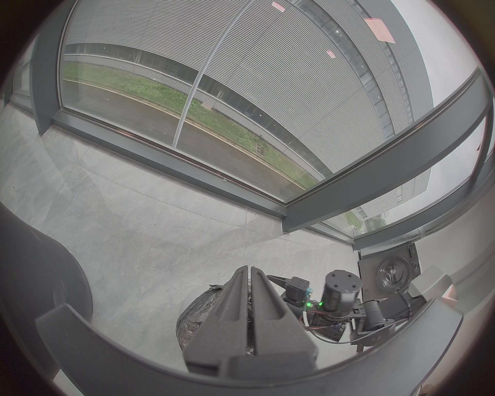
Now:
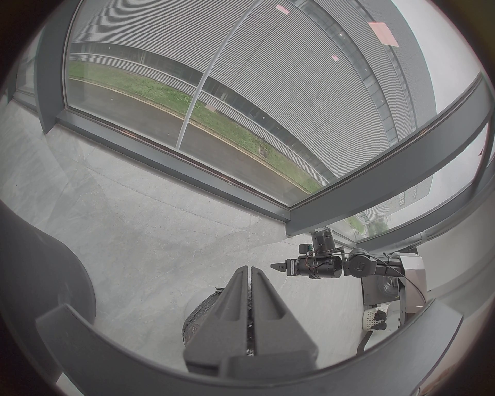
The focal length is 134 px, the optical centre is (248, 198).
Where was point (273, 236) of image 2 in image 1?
[270, 233]
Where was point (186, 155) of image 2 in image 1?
[182, 153]
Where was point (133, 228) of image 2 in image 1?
[129, 225]
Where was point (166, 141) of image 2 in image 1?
[162, 140]
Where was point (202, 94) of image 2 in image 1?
[198, 93]
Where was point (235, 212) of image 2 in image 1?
[231, 209]
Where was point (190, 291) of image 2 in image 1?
[186, 288]
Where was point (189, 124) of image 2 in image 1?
[185, 123]
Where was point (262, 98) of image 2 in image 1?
[257, 94]
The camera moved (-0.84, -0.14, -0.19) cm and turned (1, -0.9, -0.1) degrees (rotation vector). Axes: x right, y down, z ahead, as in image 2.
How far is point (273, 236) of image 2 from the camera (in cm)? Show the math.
In image 1: (270, 233)
Lens distortion: small
Corrected for the turn = (270, 233) rotated by (-1, 0.9, 0.1) degrees = (272, 236)
Disparity in x = 272 - 273 = -1 px, too small to triangulate
Depth by eye ≈ 69.1 cm
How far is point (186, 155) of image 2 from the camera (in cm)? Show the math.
In image 1: (182, 153)
Lens distortion: too large to triangulate
Depth by eye ≈ 51.5 cm
